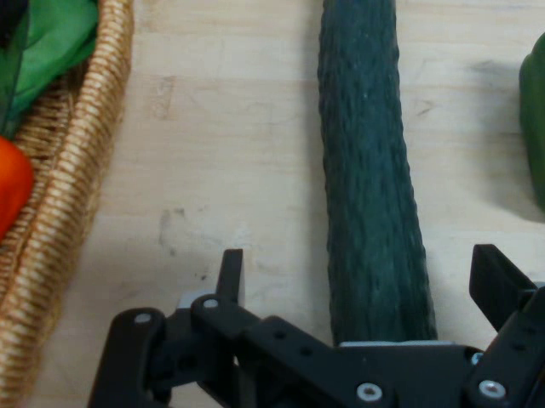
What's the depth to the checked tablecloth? not in frame
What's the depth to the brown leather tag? not in view
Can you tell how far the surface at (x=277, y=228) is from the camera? 237mm
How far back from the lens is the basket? 162mm
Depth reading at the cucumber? 209mm
